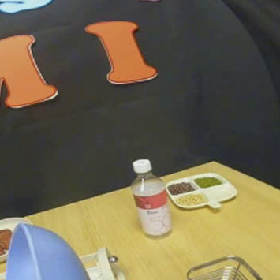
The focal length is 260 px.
The real-world distance between the spot at pixel 123,259 and the spot at pixel 58,39 is approximately 0.62m.
The spot at pixel 58,39 has a depth from the camera of 0.63m.
The distance separating the spot at pixel 255,225 and the spot at pixel 238,111 is roughly 0.51m.
Checking the spot at pixel 209,228 against the spot at pixel 197,260, the farther from the camera turns out to be the spot at pixel 209,228.
Looking through the camera, the spot at pixel 238,111 is about 0.84m away.
Checking the spot at pixel 171,144 against the spot at pixel 123,259, the one with less depth is the spot at pixel 123,259.
